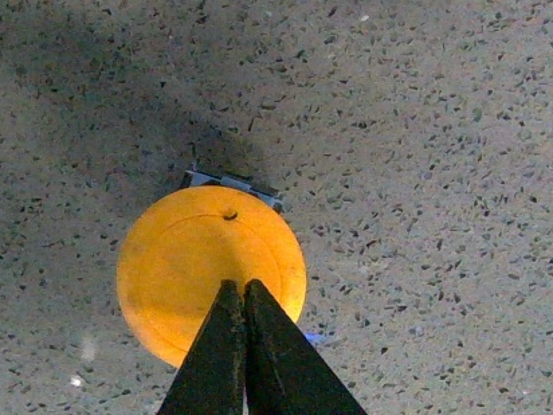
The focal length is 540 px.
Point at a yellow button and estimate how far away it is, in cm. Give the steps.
Location: (188, 251)
Edge pixels: (117, 293), (289, 228)
Apparent size = sqrt((289 - 117)**2 + (293 - 228)**2) = 184 px
Real size ~ 3.5 cm
Distance = focal length * real size / apparent size = 540 * 3.5 / 184 = 10.3 cm
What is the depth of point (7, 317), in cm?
17.8
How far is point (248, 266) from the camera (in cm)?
9.8
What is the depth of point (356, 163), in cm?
16.8
